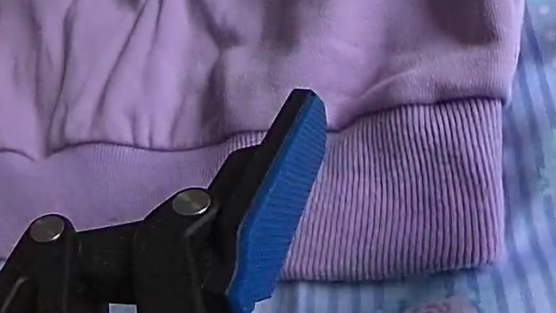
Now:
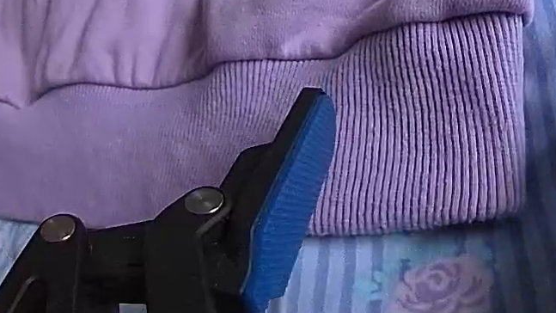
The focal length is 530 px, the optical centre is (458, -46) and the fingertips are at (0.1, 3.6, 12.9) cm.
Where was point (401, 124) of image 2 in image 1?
[399, 189]
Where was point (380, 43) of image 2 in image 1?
[380, 120]
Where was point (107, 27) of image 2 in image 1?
[125, 92]
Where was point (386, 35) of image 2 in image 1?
[385, 114]
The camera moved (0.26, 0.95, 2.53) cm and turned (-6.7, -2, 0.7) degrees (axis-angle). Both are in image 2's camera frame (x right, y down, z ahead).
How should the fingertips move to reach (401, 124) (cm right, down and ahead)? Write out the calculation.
In image 1: (399, 189)
Lens distortion: too large to triangulate
Depth by eye ~ 12.4 cm
Right of the camera = (x - centre x) * depth / focal length = (401 - 458) * 12.4 / 530 = -1.3 cm
Down from the camera = (y - centre y) * depth / focal length = (124 - (-46)) * 12.4 / 530 = 4.0 cm
From the fingertips = (right, down, depth) - fingertips = (-1.3, 4.0, 12.4) - (0.1, 3.6, 12.9) = (-1.4, 0.4, -0.5) cm
Would closing now pinch that exact spot? yes
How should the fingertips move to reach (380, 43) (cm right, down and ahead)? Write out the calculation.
In image 1: (380, 120)
Lens distortion: too large to triangulate
Depth by eye ~ 13.4 cm
Right of the camera = (x - centre x) * depth / focal length = (380 - 458) * 13.4 / 530 = -2.0 cm
Down from the camera = (y - centre y) * depth / focal length = (43 - (-46)) * 13.4 / 530 = 2.3 cm
From the fingertips = (right, down, depth) - fingertips = (-2.0, 2.3, 13.4) - (0.1, 3.6, 12.9) = (-2.1, -1.3, 0.5) cm
Would closing now pinch that exact spot? maybe
